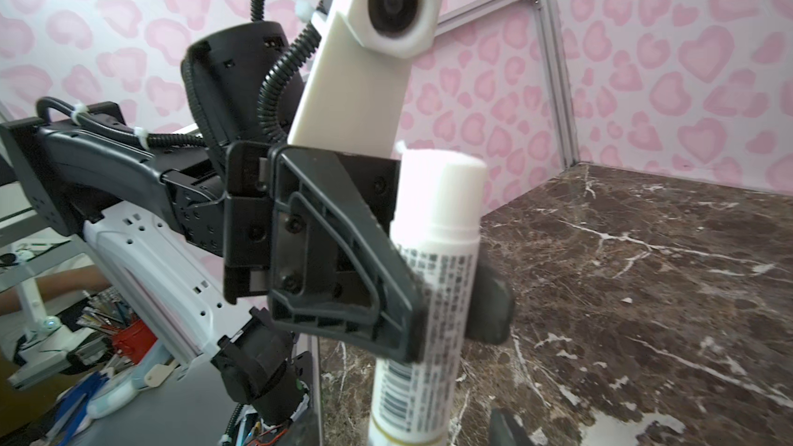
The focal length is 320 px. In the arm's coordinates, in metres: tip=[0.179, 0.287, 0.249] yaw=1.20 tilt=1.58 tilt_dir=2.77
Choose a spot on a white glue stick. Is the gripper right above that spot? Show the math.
White glue stick: pixel (434, 229)
Going straight down, the gripper lands at: (398, 403)
Offset right in the image: about 0.027 m
Offset up in the image: about 0.007 m
Image right, in the arm's axes = (cos(yaw), sin(yaw)) = (cos(1.20), sin(1.20)) = (0.362, 0.932)
Image up, in the arm's axes = (-sin(yaw), cos(yaw)) = (-0.932, 0.362)
Move = offset right * image right + offset up * image up = 0.027 * (0.362, 0.932) + 0.007 * (-0.932, 0.362) = (0.003, 0.028) m
Goal = tip + move = (0.179, 0.287) + (0.003, 0.028) = (0.182, 0.315) m
Length of the move = sqrt(0.003^2 + 0.028^2) = 0.028 m
Lined up (within 0.02 m)? 0.028 >= 0.02, so no
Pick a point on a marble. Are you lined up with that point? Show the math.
Marble: pixel (671, 371)
Going straight down, the gripper lands at: (398, 403)
Offset right in the image: about 0.185 m
Offset up in the image: about 0.151 m
Image right, in the arm's axes = (cos(yaw), sin(yaw)) = (cos(1.20), sin(1.20)) = (0.362, 0.932)
Image up, in the arm's axes = (-sin(yaw), cos(yaw)) = (-0.932, 0.362)
Move = offset right * image right + offset up * image up = 0.185 * (0.362, 0.932) + 0.151 * (-0.932, 0.362) = (-0.074, 0.227) m
Goal = tip + move = (0.179, 0.287) + (-0.074, 0.227) = (0.105, 0.514) m
Length of the move = sqrt((-0.074)^2 + 0.227^2) = 0.239 m
Lined up (within 0.02 m)? 0.239 >= 0.02, so no
